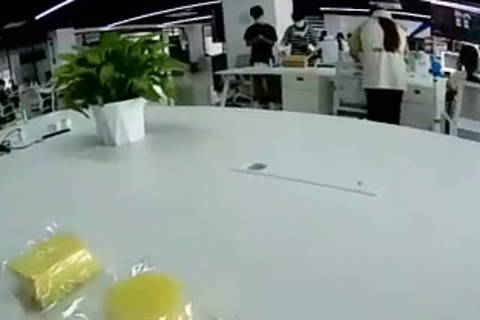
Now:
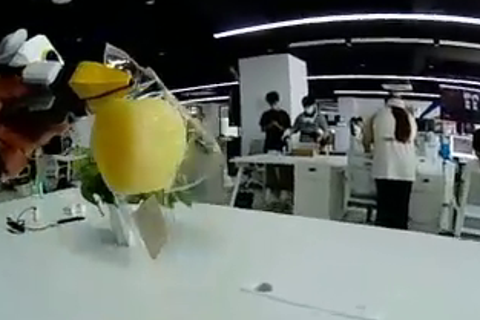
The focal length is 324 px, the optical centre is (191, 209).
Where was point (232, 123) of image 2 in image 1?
[216, 40]
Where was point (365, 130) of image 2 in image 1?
[353, 42]
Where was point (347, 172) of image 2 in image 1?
[336, 81]
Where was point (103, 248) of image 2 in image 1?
[90, 149]
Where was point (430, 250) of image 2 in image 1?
[427, 144]
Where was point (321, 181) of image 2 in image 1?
[309, 90]
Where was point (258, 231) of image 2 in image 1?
[249, 124]
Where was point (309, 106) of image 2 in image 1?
[298, 20]
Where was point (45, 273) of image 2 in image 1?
[32, 179]
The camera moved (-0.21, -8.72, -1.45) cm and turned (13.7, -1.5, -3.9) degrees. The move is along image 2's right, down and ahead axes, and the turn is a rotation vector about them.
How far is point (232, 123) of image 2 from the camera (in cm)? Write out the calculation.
In image 1: (216, 40)
Lens distortion: too large to triangulate
Depth by eye ~ 661.5 cm
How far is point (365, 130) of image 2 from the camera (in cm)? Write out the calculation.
In image 1: (353, 42)
Lens distortion: too large to triangulate
Depth by eye ~ 244.0 cm
